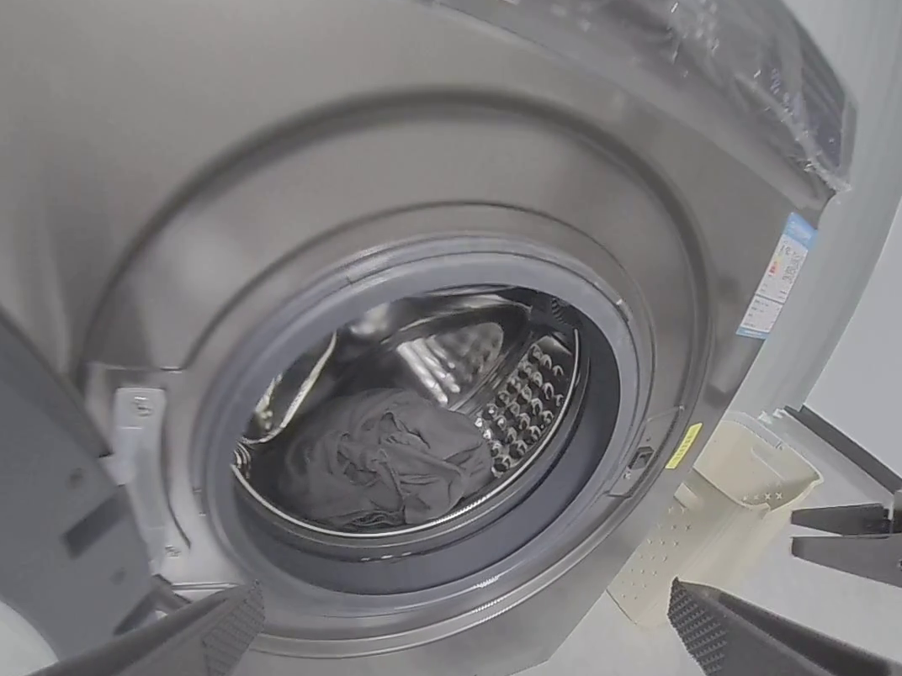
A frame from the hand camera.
estimated width of the cloth: 22.1 cm
the cloth depth (from camera): 44.2 cm
the washing machine depth estimate: 13.1 cm
